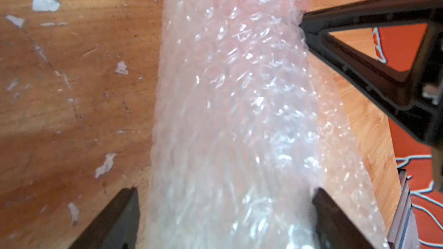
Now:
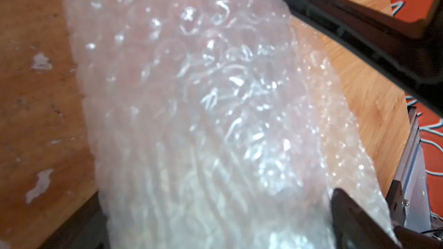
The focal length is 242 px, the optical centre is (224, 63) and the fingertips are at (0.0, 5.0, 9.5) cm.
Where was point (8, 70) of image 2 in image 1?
[101, 70]
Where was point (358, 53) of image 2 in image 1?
[356, 85]
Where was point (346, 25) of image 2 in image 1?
[350, 65]
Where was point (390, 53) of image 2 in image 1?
[378, 87]
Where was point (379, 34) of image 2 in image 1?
[373, 74]
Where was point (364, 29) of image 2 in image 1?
[362, 69]
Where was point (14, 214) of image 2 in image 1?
[86, 184]
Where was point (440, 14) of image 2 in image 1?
[414, 66]
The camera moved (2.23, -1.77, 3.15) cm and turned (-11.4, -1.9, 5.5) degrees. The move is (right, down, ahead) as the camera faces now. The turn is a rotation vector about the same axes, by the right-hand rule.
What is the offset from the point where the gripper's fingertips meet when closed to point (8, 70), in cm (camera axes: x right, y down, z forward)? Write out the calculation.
Match in image 1: (101, 70)
Lens distortion: small
Without the rotation = (101, 70) rotated by (11.4, 1.9, -5.5) degrees = (109, 33)
Shift in x = 109 − 8 = 101 px
Pixels from centre = 109 − 224 = -115 px
Depth = (focal length × move right − pixels from centre × move ahead) ÷ shift = (242 × 2.23 − (-115) × 3.15) ÷ 101 = (539.66 − (-362.25)) ÷ 101 = 901.91 ÷ 101 = 8.9 cm
Right of the camera = (x − centre x) × depth ÷ focal length = (8 − 224) × 8.9 ÷ 242 = -7.9 cm
Down from the camera = (y − centre y) × depth ÷ focal length = (70 − 63) × 8.9 ÷ 242 = 0.3 cm
Offset = (right, down, depth) − fingertips = (-7.9, 0.3, 8.9) − (0.0, 5.0, 9.5) = (-7.9, -4.7, -0.6) cm
Between the fingers? no
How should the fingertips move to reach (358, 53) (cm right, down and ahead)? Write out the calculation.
Match in image 1: (356, 85)
Lens distortion: small
Without the rotation = (356, 85) rotated by (11.4, 1.9, -5.5) degrees = (367, 23)
Shift in y = 23 − 53 = -30 px
Pixels from centre = 23 − 63 = -40 px
Depth = (focal length × move down − pixels from centre × move ahead) ÷ shift = (242 × (-1.77) − (-40) × 3.15) ÷ (-30) = (-428.34 − (-126)) ÷ (-30) = -302.34 ÷ (-30) = 10.1 cm
Right of the camera = (x − centre x) × depth ÷ focal length = (358 − 224) × 10.1 ÷ 242 = 5.6 cm
Down from the camera = (y − centre y) × depth ÷ focal length = (53 − 63) × 10.1 ÷ 242 = -0.4 cm
Offset = (right, down, depth) − fingertips = (5.6, -0.4, 10.1) − (0.0, 5.0, 9.5) = (5.6, -5.4, 0.6) cm
Between the fingers? no
